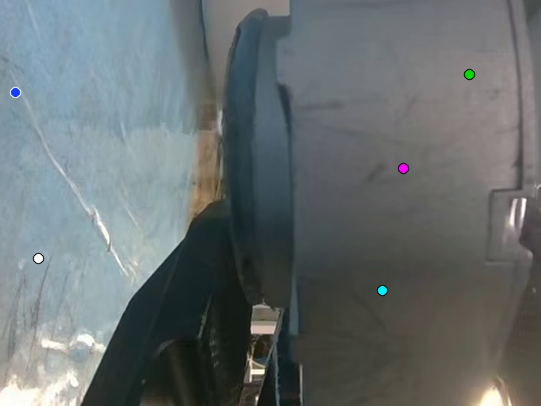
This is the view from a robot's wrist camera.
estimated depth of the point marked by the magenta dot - 5.8 cm
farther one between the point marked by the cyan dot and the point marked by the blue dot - the point marked by the blue dot
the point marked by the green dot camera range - 5.7 cm
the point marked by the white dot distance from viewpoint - 20.1 cm
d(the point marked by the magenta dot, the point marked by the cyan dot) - 1.6 cm
